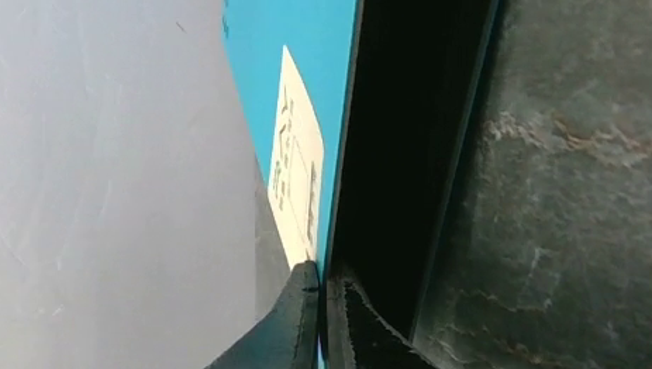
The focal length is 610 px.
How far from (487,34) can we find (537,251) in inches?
1.65

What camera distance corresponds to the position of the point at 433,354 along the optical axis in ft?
0.482

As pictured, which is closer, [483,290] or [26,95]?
[483,290]

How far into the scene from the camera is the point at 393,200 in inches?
5.58

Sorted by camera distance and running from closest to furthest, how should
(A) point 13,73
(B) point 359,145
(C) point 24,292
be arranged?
(B) point 359,145 < (A) point 13,73 < (C) point 24,292

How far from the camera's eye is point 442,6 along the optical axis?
0.127 metres

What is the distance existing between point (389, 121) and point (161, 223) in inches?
15.09

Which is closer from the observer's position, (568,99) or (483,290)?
(568,99)

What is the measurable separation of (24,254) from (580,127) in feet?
1.540

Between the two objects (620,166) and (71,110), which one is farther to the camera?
(71,110)

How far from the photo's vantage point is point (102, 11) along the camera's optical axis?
431mm

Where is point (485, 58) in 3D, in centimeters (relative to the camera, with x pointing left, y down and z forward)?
(-3.1, -2.4, 11.9)

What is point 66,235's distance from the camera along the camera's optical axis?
474 millimetres

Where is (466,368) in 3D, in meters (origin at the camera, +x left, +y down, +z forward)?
(-0.031, 0.040, 0.131)

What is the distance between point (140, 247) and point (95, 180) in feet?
0.211

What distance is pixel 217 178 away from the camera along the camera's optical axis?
487mm

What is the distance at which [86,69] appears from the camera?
0.440m

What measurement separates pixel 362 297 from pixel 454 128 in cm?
4.1

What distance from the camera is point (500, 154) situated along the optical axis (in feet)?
0.378

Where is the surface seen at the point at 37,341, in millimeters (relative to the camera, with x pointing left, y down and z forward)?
(236, 129, 493)

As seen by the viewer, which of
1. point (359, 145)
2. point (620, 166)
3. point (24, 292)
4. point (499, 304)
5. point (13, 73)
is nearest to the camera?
point (620, 166)

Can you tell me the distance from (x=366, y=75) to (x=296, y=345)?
65 millimetres

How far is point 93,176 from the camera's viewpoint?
0.464m
